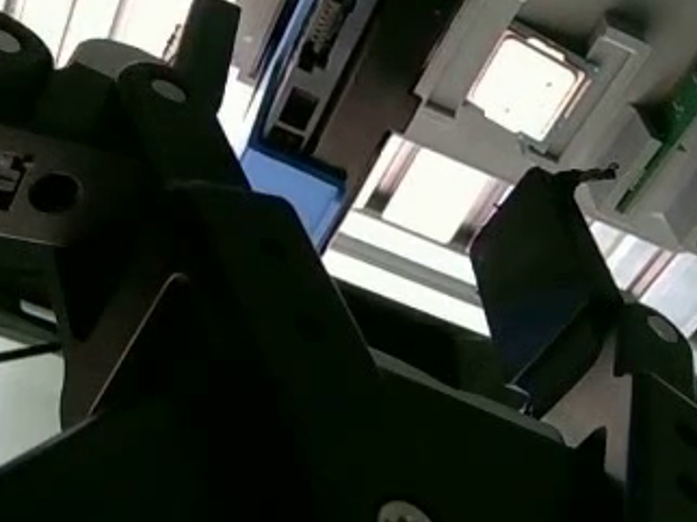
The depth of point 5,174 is 10 cm.
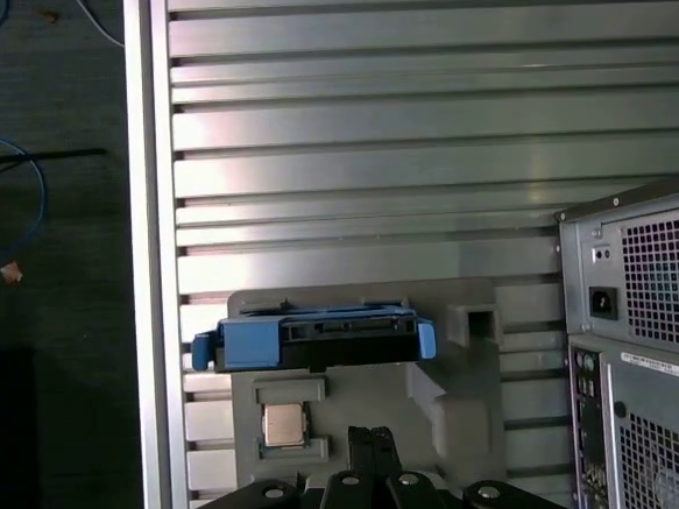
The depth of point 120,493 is 114 cm.
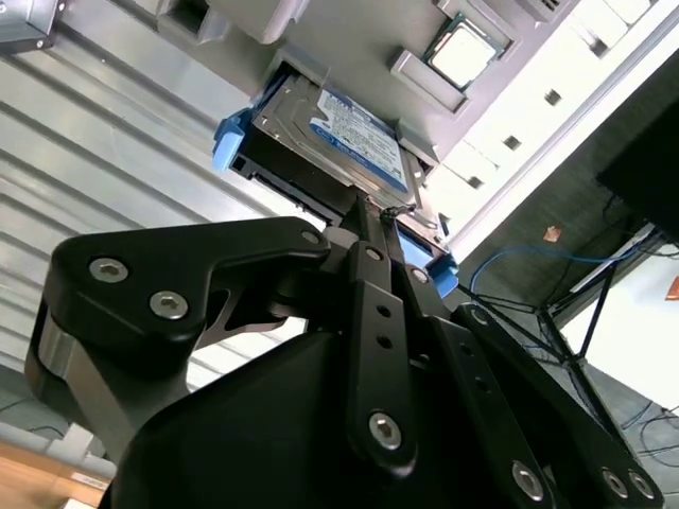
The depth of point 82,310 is 7 cm.
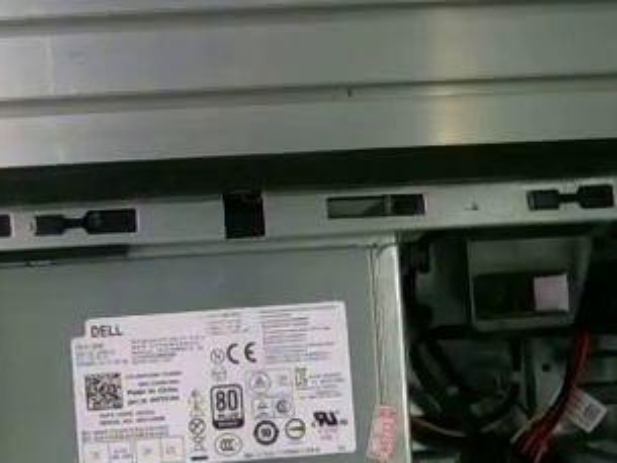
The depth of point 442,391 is 37 cm.
